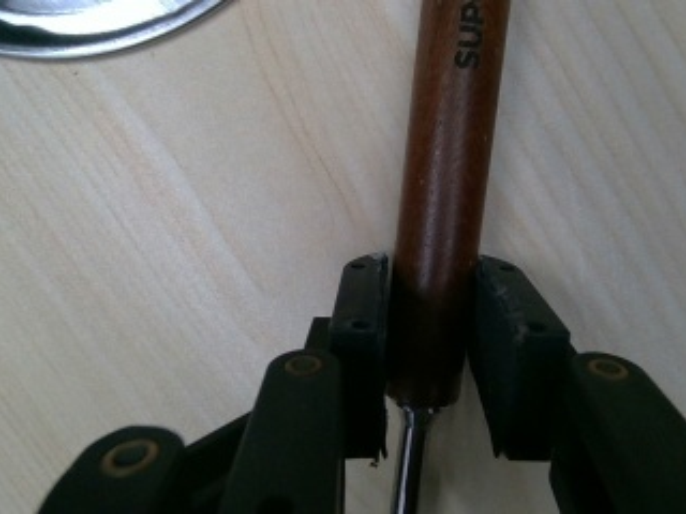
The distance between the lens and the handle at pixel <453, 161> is 7.8 cm.
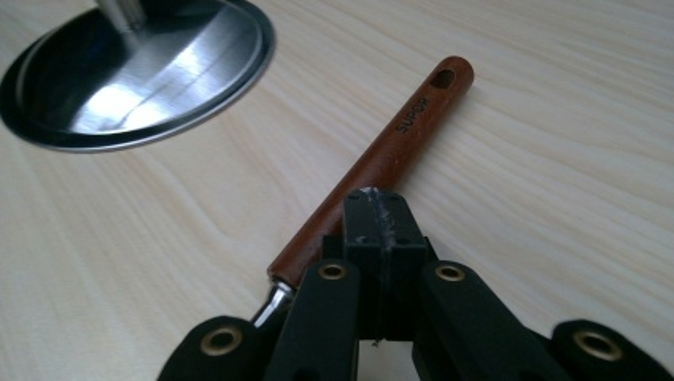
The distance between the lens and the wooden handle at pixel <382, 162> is 11.0 cm.
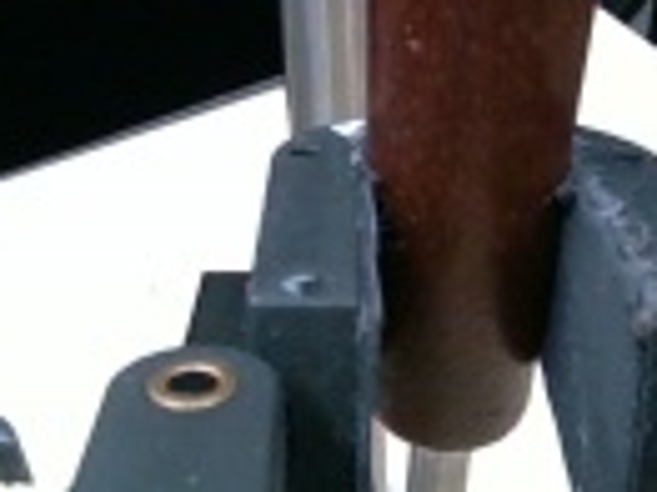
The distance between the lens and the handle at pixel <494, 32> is 7.5 cm.
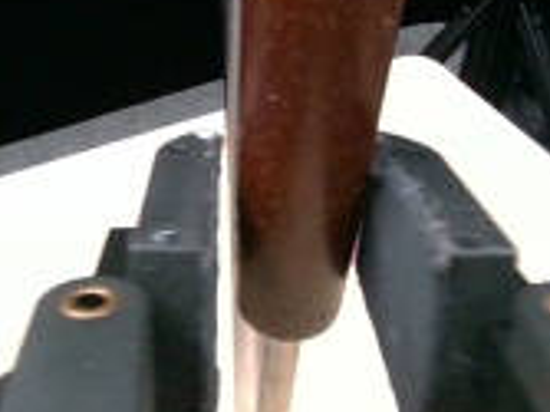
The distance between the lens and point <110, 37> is 105.5 cm.
